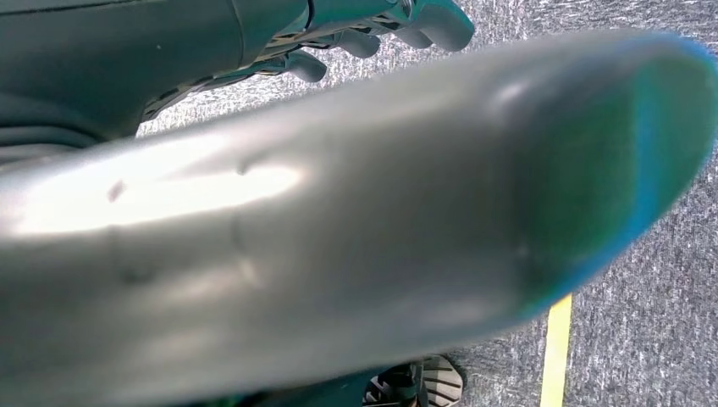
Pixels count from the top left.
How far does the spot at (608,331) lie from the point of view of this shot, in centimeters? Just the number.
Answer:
35.5
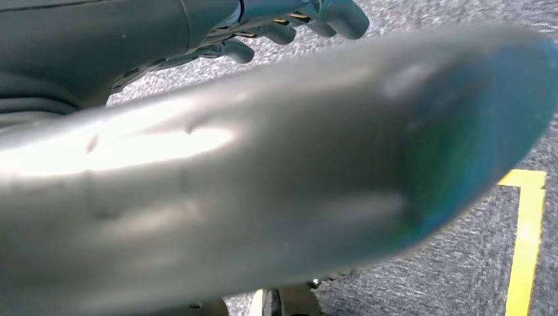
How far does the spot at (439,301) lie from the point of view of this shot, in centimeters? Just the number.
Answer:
35.5
